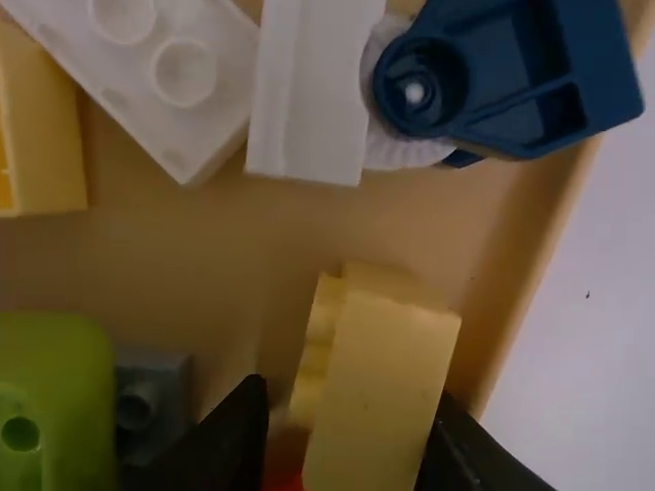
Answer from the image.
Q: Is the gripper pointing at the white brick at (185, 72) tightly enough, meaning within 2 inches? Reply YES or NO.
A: NO
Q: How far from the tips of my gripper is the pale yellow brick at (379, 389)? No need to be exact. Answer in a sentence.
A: The distance separating the pale yellow brick at (379, 389) from the fingertips is 0.03 meters.
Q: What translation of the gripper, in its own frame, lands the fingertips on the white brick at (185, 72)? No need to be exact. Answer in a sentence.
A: Measured from the fingertips in gripper coordinates, the white brick at (185, 72) lies 0.03 meters left, 0.07 meters up and 0.01 meters forward.
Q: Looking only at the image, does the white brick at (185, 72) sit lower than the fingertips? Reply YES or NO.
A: NO.
